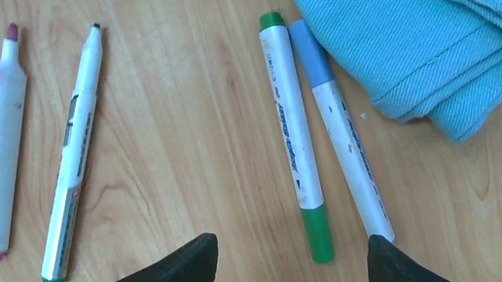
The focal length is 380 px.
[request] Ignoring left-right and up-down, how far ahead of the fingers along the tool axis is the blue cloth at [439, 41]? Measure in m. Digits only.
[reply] 0.070
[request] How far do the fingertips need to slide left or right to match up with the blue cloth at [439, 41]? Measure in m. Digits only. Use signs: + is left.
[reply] -0.062
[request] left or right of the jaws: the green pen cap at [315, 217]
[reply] right
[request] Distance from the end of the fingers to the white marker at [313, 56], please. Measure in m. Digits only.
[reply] 0.086
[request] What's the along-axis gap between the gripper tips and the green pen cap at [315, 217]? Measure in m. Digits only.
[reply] 0.032
